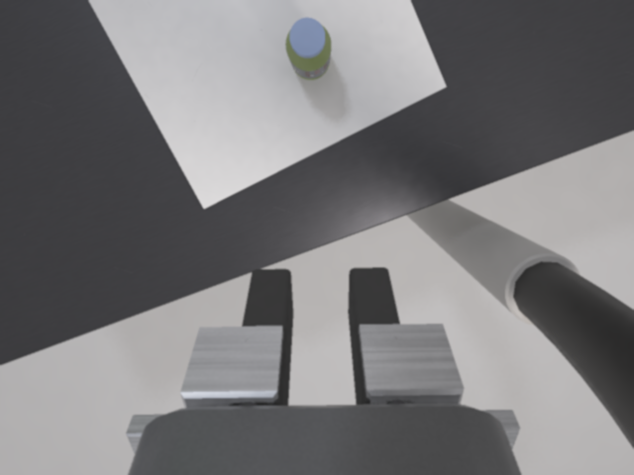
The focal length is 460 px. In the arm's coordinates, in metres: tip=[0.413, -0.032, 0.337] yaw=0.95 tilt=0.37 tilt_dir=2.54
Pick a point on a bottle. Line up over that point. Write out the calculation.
Bottle: pixel (309, 48)
Spot straight below the gripper: (321, 184)
Offset right in the picture ≈ -0.008 m
Offset up in the picture ≈ 0.127 m
Picture right, in the arm's axes = (cos(yaw), sin(yaw)) = (cos(0.95), sin(0.95)) = (0.582, 0.813)
Picture up, in the arm's axes = (-sin(yaw), cos(yaw)) = (-0.813, 0.582)
Move = offset right × picture right + offset up × picture up = -0.008 × (0.582, 0.813) + 0.127 × (-0.813, 0.582) = (-0.108, 0.067) m
New position = tip + move = (0.413, -0.032) + (-0.108, 0.067) = (0.305, 0.035) m
Distance to move = √((-0.108)² + 0.067²) = 0.127 m
Already lined up (within 0.02 m)? 0.127 ≥ 0.02, so no
